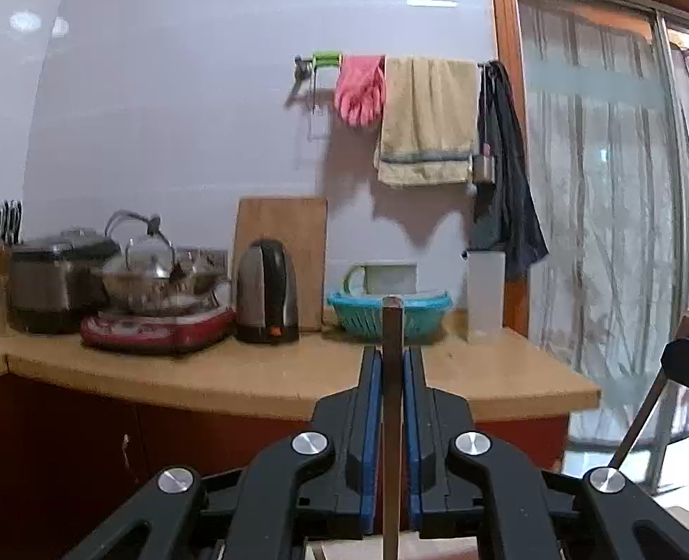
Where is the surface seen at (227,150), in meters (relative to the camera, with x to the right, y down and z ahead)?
(-0.354, -0.377, 1.205)

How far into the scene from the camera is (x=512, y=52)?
109.1 cm

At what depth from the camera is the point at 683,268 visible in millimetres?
1196

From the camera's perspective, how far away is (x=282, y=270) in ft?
3.020

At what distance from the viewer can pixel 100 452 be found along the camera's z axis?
2.264 ft

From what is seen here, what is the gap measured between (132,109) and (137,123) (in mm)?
64

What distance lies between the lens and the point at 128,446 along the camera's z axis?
2.233 ft

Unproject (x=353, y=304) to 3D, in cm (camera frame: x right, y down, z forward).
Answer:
(1.9, 5.2, 93.3)

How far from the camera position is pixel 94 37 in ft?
4.031

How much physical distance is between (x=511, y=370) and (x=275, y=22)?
3.902ft

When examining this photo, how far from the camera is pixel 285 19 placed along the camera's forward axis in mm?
1165

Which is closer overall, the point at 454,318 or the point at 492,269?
the point at 492,269

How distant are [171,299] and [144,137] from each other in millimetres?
663

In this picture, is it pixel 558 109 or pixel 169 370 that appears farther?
pixel 558 109

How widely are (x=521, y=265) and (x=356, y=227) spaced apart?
46.1 cm

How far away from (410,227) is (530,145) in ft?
1.889

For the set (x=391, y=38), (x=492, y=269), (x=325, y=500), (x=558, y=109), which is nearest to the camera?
(x=325, y=500)

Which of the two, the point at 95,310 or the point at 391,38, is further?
the point at 391,38

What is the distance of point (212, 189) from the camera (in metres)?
1.215

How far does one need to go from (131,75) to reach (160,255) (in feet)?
2.757

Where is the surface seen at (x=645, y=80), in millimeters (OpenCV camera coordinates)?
(1169, -780, 1252)

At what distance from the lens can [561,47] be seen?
129.9cm

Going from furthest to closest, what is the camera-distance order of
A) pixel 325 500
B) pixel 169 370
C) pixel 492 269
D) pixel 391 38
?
pixel 391 38, pixel 492 269, pixel 169 370, pixel 325 500
